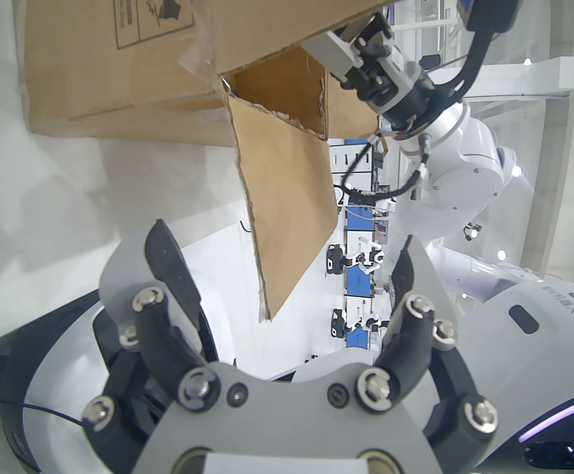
Tell which is farther away: the surface at (452, 104) or the surface at (275, 235).
Answer: the surface at (452, 104)
How much distance separates the camera from the box near (113, 37)?
Answer: 4.3 inches
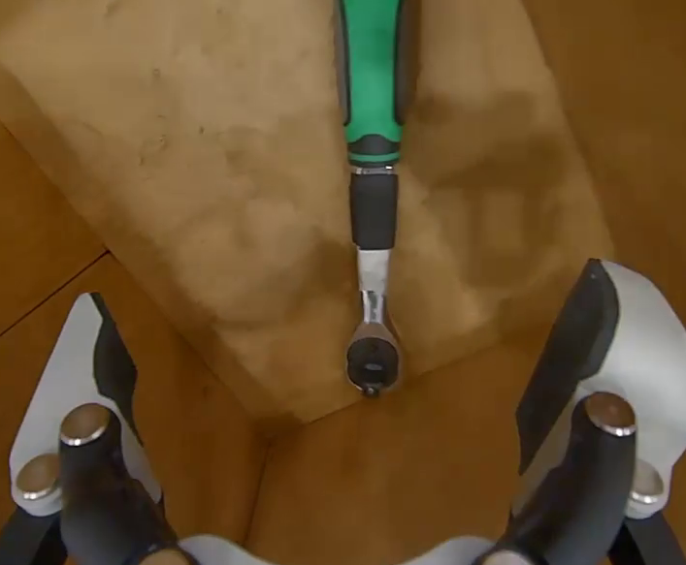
Tell which is farther away: the surface at (605, 468) or the green-handled wrench near (372, 121).
Answer: the green-handled wrench near (372, 121)
How much distance separates the camera from the surface at (281, 370)?
Answer: 10.4 inches
